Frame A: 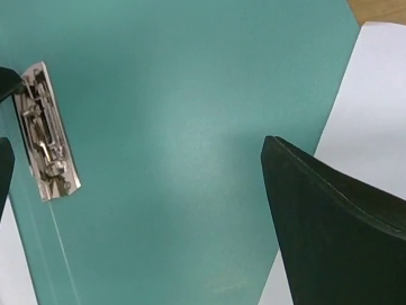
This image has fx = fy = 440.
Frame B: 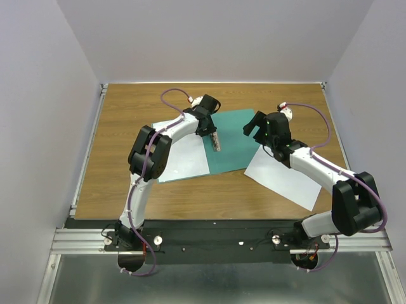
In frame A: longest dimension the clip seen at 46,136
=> 98 mm
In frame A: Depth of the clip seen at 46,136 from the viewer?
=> 323 mm
